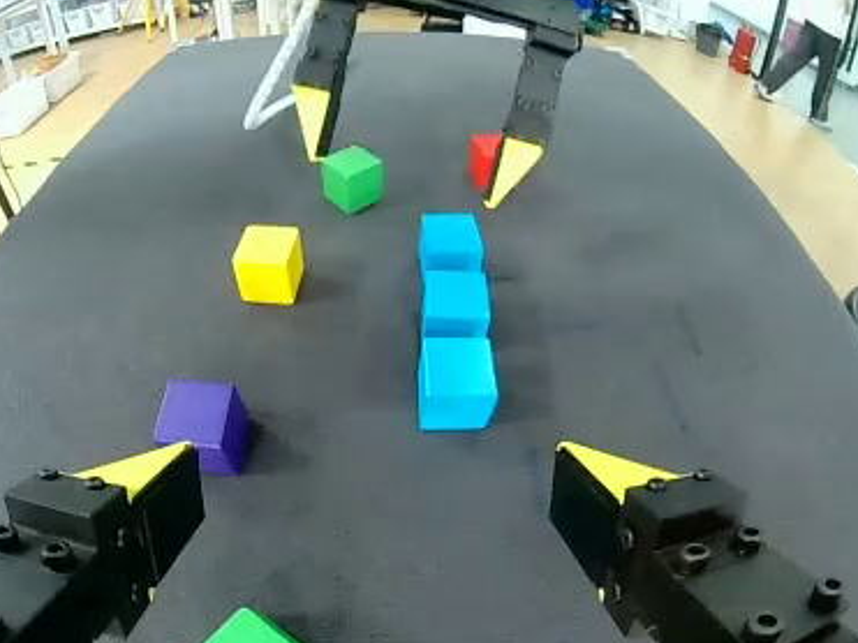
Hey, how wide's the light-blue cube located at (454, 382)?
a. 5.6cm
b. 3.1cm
b
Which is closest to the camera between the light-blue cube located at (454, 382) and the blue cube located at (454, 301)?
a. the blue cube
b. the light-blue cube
b
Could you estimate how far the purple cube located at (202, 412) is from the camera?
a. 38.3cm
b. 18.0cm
b
